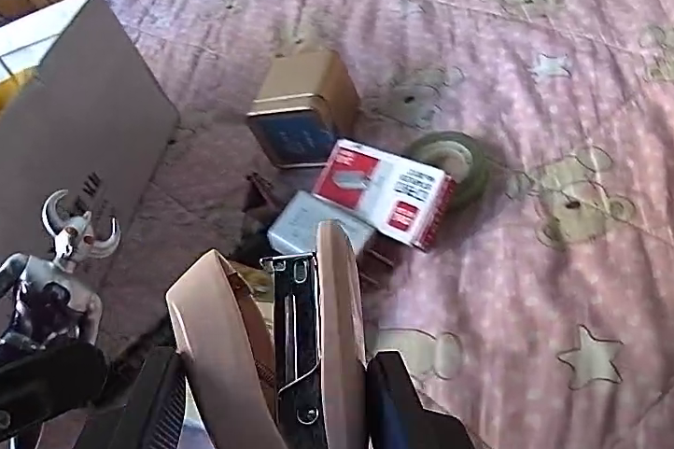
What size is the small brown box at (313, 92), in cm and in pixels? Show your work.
Actual span ≈ 7.5 cm
Endpoints: (277, 166), (333, 52)
Span in the image = sqrt((333 - 277)^2 + (166 - 52)^2) = 127 px
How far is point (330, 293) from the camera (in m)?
0.114
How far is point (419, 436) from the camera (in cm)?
8.8
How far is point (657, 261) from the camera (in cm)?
20.9
